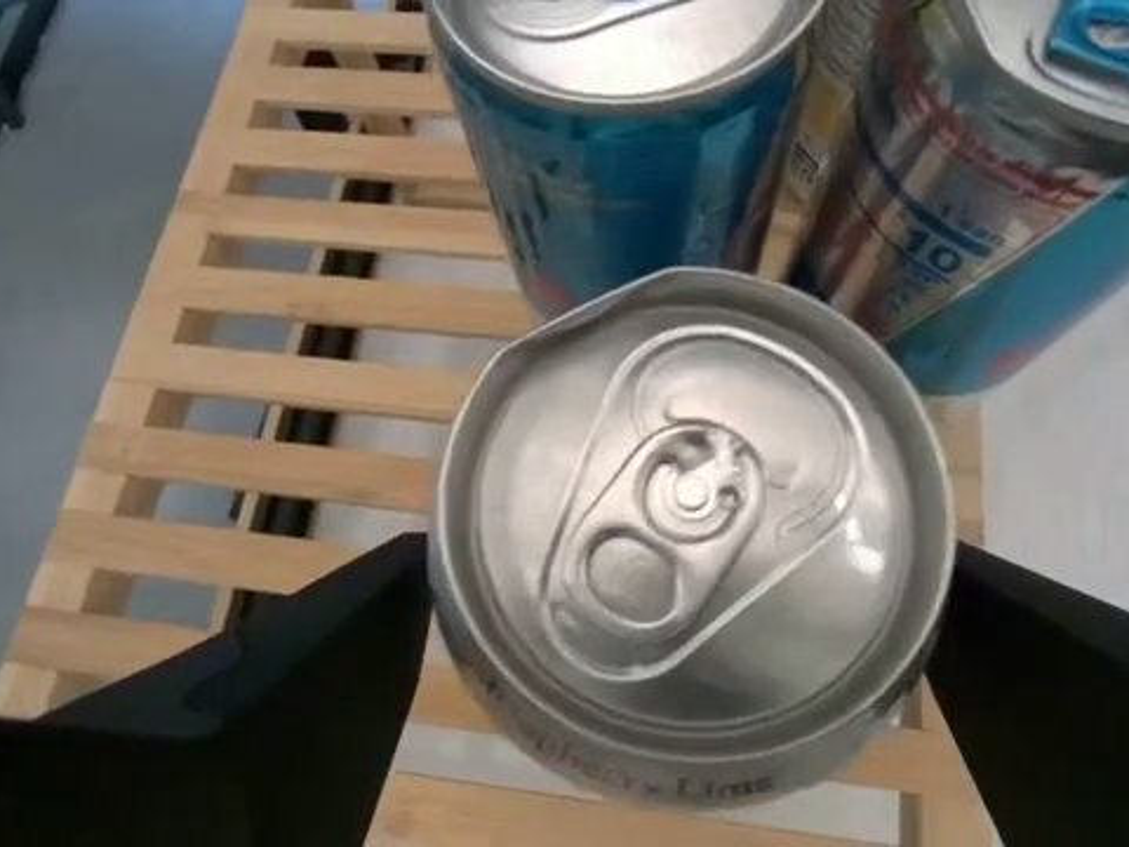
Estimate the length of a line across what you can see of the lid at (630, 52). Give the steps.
True span ~ 3.6 cm
Opposite edges: (464, 52), (782, 52)
Apparent span = 782 - 464 = 318 px
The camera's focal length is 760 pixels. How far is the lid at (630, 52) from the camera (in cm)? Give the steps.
Depth = focal length * true span / apparent span = 760 * 3.6 / 318 = 8.6 cm
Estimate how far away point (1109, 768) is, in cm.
6.7
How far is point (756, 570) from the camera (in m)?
0.082
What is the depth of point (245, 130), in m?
0.252
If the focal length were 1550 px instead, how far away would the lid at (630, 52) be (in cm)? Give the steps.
Depth = focal length * true span / apparent span = 1550 * 3.6 / 318 = 17.5 cm
